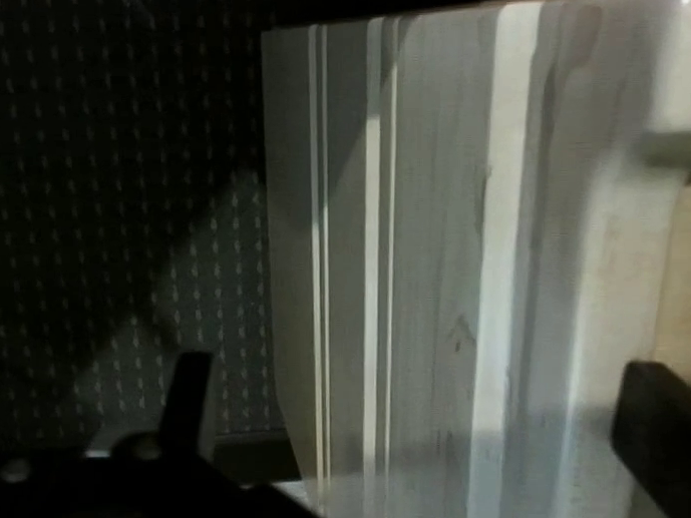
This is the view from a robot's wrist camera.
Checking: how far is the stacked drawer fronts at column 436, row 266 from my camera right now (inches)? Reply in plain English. The stacked drawer fronts at column 436, row 266 sits 10.9in from the camera.
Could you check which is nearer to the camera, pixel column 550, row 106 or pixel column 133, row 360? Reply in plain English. The nearer to the camera, of pixel column 550, row 106 and pixel column 133, row 360, is pixel column 550, row 106.
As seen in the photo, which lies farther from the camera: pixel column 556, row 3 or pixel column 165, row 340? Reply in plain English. Of pixel column 556, row 3 and pixel column 165, row 340, the one farther from the camera is pixel column 165, row 340.
